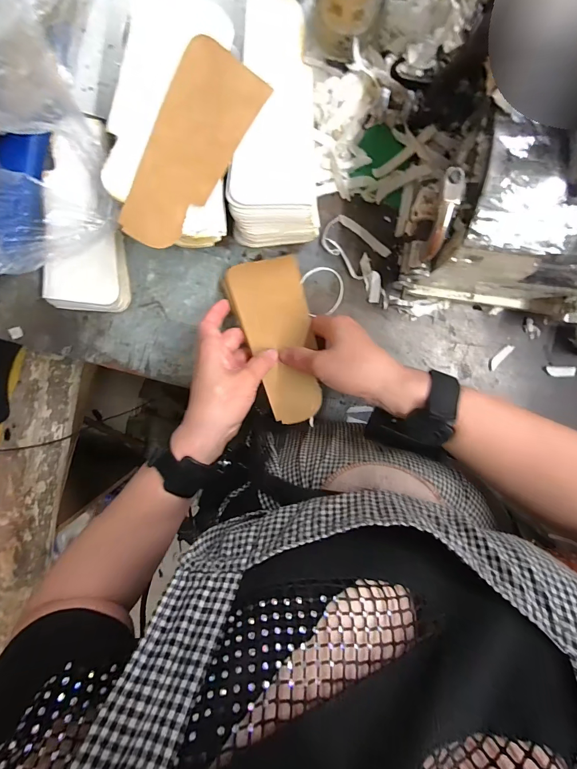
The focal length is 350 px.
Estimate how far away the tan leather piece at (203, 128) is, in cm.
30.9
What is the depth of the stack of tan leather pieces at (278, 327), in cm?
36.5
